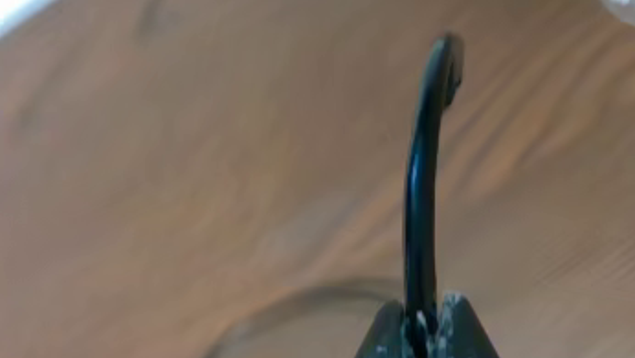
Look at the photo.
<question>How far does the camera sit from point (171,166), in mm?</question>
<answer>484 mm</answer>
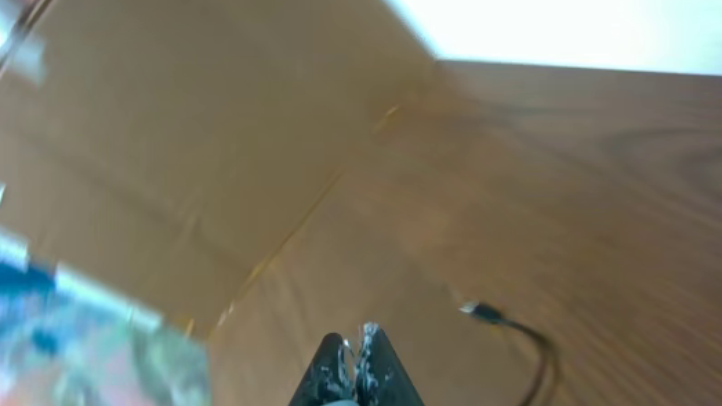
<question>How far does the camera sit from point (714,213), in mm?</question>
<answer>394 mm</answer>
